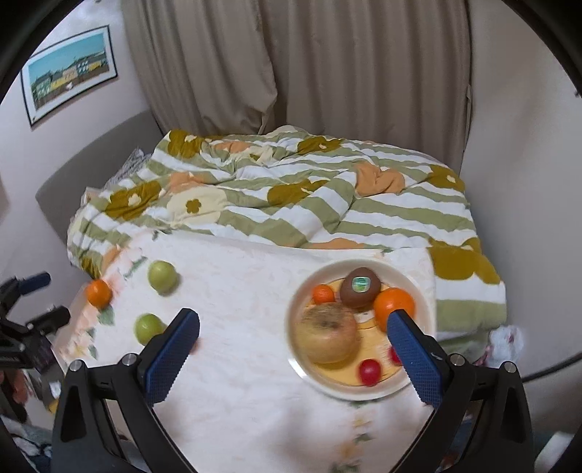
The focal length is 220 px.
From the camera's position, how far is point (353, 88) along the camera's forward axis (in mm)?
996

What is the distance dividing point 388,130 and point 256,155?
2.635ft

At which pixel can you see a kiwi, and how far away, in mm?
(359, 291), 272 mm

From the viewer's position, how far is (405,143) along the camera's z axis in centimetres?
113.2

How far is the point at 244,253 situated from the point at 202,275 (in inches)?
3.43

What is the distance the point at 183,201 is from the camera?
32.19 inches

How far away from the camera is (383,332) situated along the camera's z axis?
0.872ft

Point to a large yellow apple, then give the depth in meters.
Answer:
(326,334), 0.217 meters

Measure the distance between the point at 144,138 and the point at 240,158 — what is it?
99.6 cm

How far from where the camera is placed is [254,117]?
122.6 cm

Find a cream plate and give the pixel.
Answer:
[295, 316]

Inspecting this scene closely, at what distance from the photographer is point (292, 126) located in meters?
1.23

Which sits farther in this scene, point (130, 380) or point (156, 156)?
point (156, 156)

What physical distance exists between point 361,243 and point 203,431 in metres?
0.54

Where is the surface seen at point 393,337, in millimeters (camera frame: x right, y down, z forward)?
(53, 45, 99)

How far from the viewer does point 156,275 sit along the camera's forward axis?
329 mm

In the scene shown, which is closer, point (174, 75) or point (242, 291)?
point (242, 291)

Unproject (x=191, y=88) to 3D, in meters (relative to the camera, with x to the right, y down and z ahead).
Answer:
(-0.676, -1.086, 1.112)

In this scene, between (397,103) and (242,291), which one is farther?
(397,103)

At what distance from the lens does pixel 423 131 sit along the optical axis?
104.0cm
